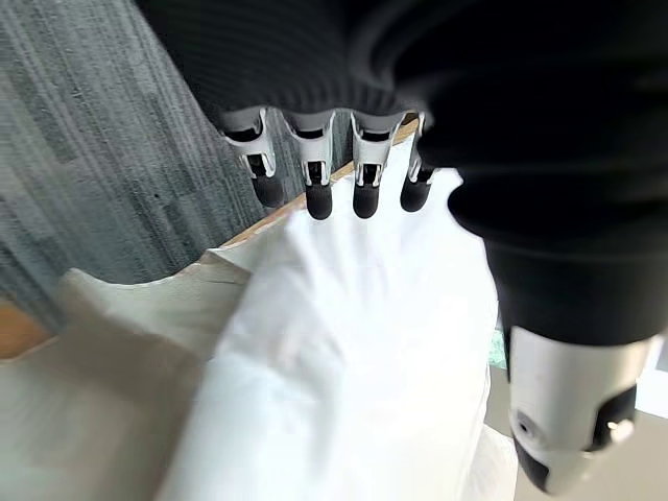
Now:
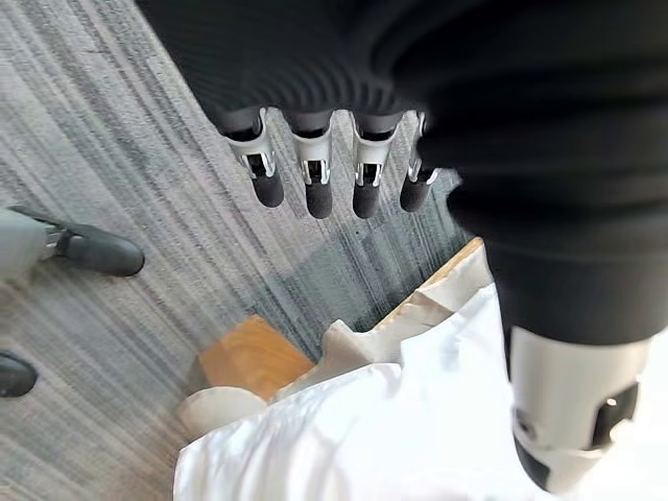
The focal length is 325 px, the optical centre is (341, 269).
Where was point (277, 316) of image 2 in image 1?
[24, 292]
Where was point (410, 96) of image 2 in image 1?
on the gripper
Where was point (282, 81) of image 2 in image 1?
on the gripper
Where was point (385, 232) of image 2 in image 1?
[196, 202]
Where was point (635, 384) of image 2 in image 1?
on the gripper
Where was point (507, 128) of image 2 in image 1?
on the gripper
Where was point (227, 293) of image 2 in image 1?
out of view
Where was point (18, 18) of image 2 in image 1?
out of view
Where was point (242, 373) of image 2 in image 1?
out of view
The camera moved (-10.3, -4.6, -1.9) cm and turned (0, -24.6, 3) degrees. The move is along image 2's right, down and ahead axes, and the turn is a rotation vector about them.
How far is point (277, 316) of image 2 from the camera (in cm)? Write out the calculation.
Same point in image 1: (24, 292)
Lens distortion: small
Without the rotation = (24, 292) rotated by (0, 24.6, -3) degrees = (226, 296)
Disparity in x = 226 - 277 = -51 px
Pixels from centre = 226 - 341 = -115 px
Depth = (focal length * move right - pixels from centre * move ahead) / disparity = (325 * (-10.3) - (-115) * (-1.9)) / (-51) = (-3347.5 - 218.5) / (-51) = -3566 / (-51) = 69.9 cm
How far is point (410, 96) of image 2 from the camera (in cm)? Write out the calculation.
Same point in image 1: it moves with the camera, so can't triangulate
Depth by eye: about 6.2 cm
